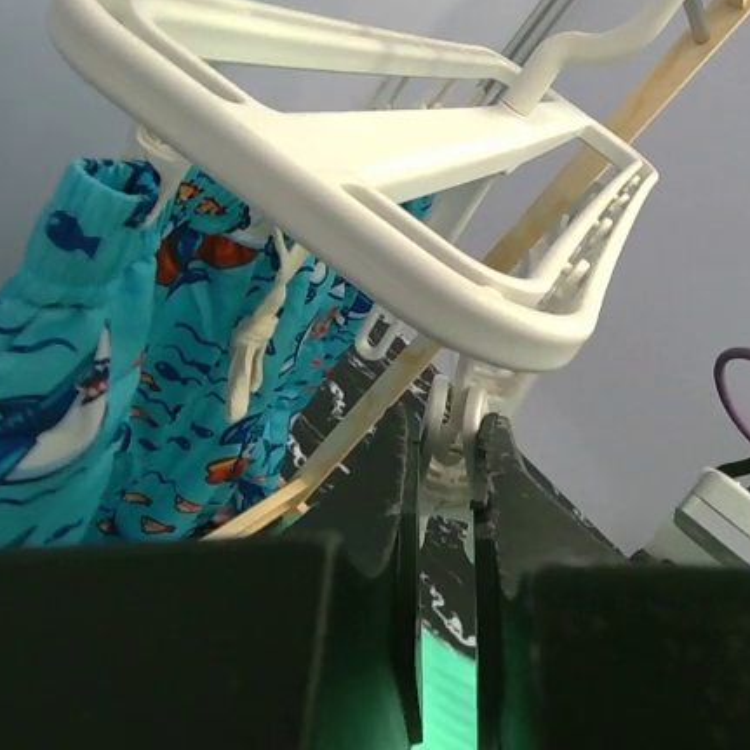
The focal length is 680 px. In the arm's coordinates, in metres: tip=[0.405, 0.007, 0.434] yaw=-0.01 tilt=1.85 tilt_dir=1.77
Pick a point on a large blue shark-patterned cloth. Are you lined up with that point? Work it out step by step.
Large blue shark-patterned cloth: at (66, 423)
Spot straight below the gripper: (453, 426)
Offset right in the image ~ -0.079 m
Offset up in the image ~ 0.053 m
Image right, in the arm's axes = (cos(yaw), sin(yaw)) = (cos(-0.01), sin(-0.01)) = (1.000, -0.010)
Image up, in the arm's axes = (-sin(yaw), cos(yaw)) = (0.010, 1.000)
Move = offset right * image right + offset up * image up = -0.079 * (1.000, -0.010) + 0.053 * (0.010, 1.000) = (-0.078, 0.054) m
Target = tip + move = (0.405, 0.007) + (-0.078, 0.054) = (0.327, 0.061) m
Length of the move = sqrt((-0.078)**2 + 0.054**2) = 0.095 m
Lined up (within 0.02 m)? 0.095 >= 0.02, so no
